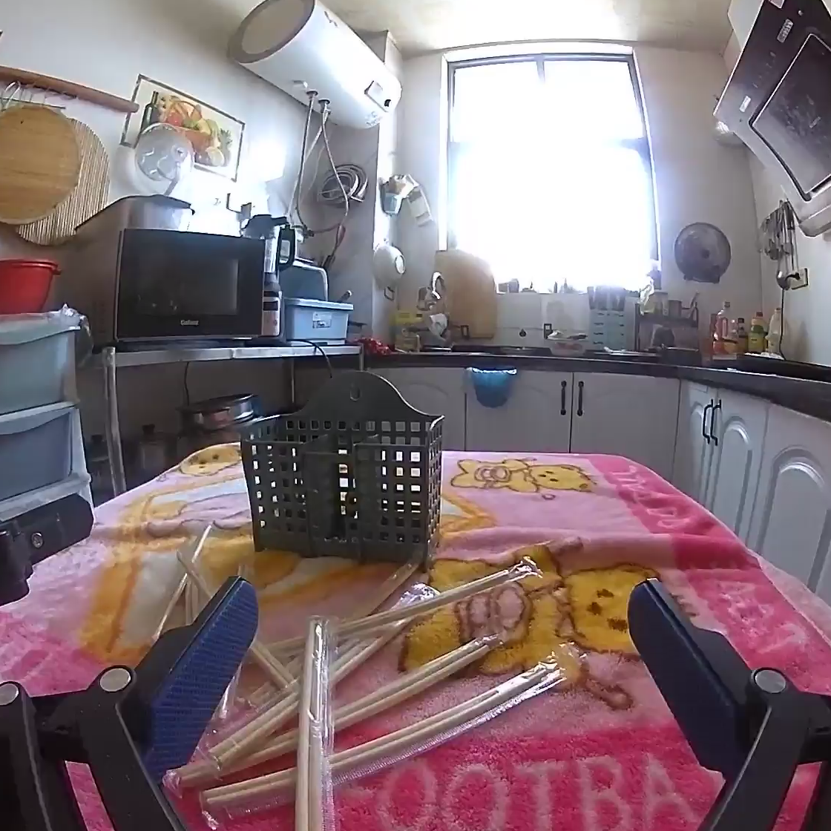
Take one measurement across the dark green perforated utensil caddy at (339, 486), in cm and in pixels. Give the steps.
Physical span: about 17.4 cm
Edge pixels: (334, 555), (348, 372)
Apparent span = sqrt((348 - 334)^2 + (555 - 372)^2) = 184 px
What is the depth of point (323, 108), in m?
1.534
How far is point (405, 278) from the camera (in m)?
2.256
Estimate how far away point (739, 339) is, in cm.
156.1
